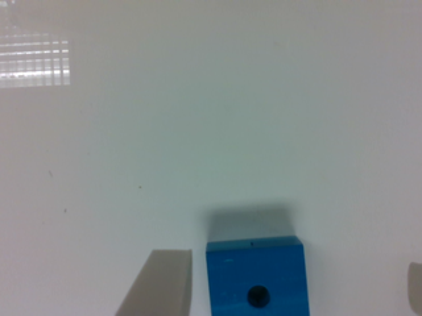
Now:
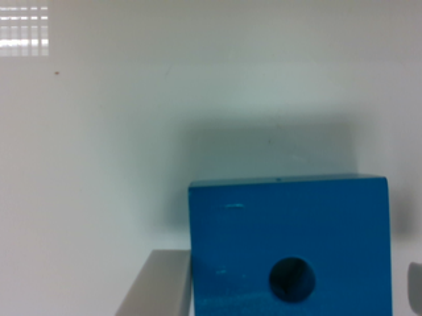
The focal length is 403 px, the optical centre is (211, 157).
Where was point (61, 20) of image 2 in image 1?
[146, 160]
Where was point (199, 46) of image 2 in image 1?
[219, 172]
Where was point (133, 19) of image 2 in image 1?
[184, 158]
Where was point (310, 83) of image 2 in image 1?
[277, 190]
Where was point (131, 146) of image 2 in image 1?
[184, 225]
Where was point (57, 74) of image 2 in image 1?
[144, 188]
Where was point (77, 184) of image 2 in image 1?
[156, 246]
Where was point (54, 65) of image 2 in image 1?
[143, 183]
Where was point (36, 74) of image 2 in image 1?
[133, 188]
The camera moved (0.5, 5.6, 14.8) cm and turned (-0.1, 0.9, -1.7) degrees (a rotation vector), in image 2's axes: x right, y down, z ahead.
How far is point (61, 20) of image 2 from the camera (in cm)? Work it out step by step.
Match in image 1: (146, 160)
Lens distortion: small
Without the rotation = (146, 160) rotated by (0.1, -0.9, 1.7) degrees = (139, 157)
Parallax in y = 157 − 20 = 137 px
Pixels from centre = 157 − 157 = 0 px
Depth = (focal length × move down − pixels from centre × move ahead) ÷ parallax = (403 × 5.6 − 0 × 14.8) ÷ 137 = (2256.8 − 0) ÷ 137 = 2256.8 ÷ 137 = 16.5 cm
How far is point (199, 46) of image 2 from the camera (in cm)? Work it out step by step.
Match in image 1: (219, 172)
Lens distortion: small
Without the rotation = (219, 172) rotated by (0.1, -0.9, 1.7) degrees = (212, 171)
Parallax in y = 171 − 46 = 125 px
Pixels from centre = 171 − 157 = 14 px
Depth = (focal length × move down − pixels from centre × move ahead) ÷ parallax = (403 × 5.6 − 14 × 14.8) ÷ 125 = (2256.8 − 207.2) ÷ 125 = 2049.6 ÷ 125 = 16.4 cm
